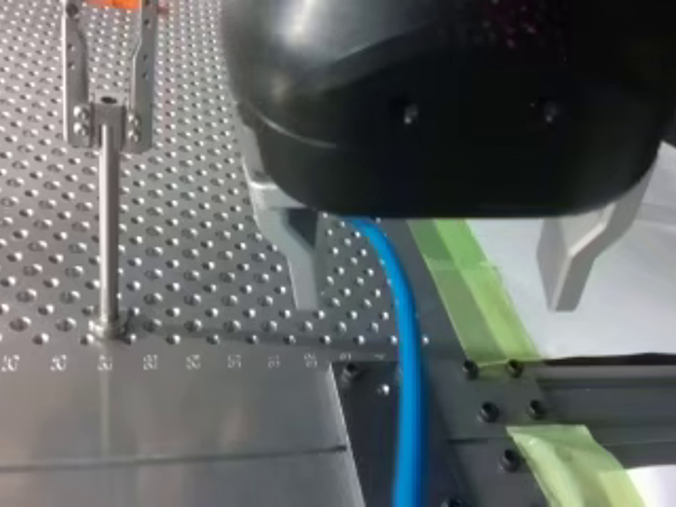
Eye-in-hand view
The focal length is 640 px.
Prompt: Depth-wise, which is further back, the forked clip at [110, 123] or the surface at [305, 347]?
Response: The surface at [305, 347]

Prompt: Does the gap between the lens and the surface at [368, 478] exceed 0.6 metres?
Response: Nope

